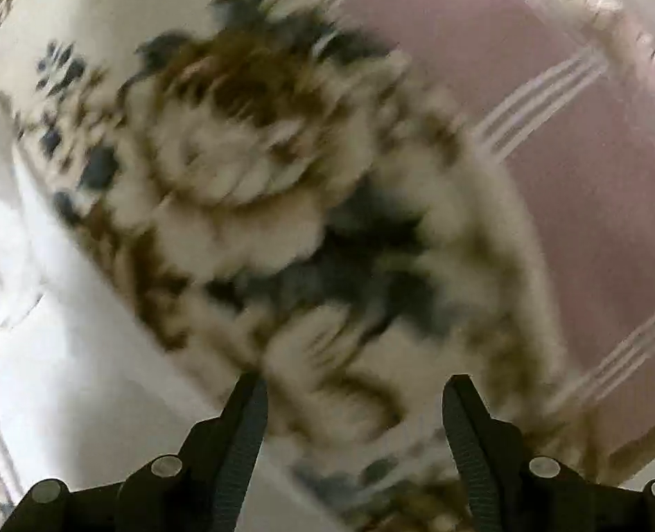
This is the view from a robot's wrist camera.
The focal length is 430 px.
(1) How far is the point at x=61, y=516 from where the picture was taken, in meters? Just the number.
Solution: 0.060
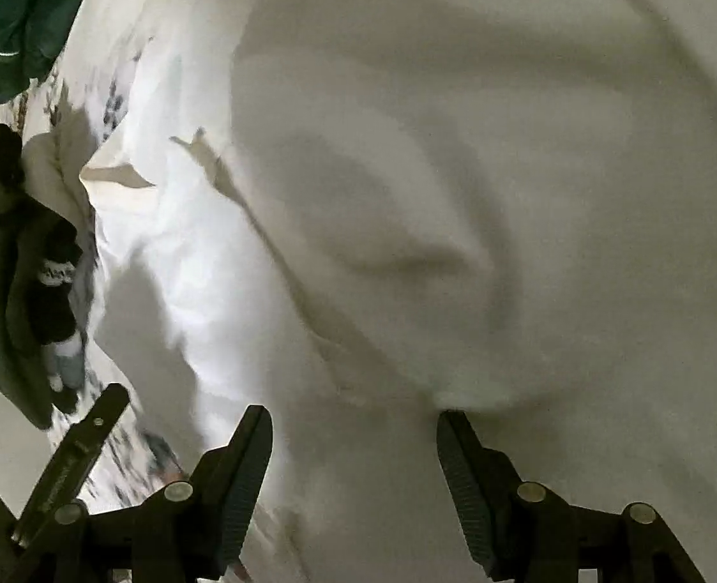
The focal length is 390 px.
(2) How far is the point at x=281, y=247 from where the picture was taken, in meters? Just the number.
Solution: 0.143
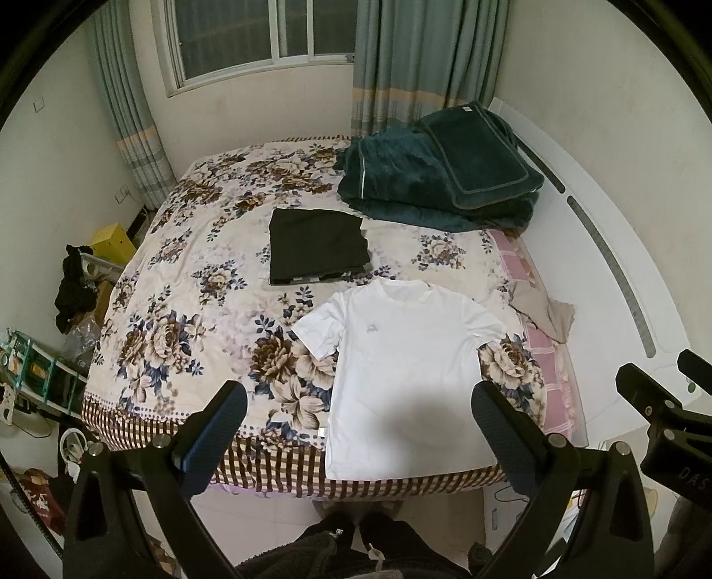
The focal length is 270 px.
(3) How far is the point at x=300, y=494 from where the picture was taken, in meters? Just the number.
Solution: 0.567
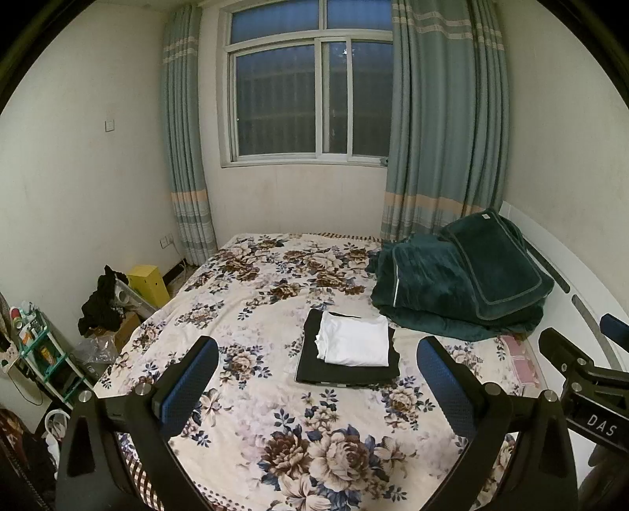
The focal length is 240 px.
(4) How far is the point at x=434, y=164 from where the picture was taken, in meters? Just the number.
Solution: 1.397
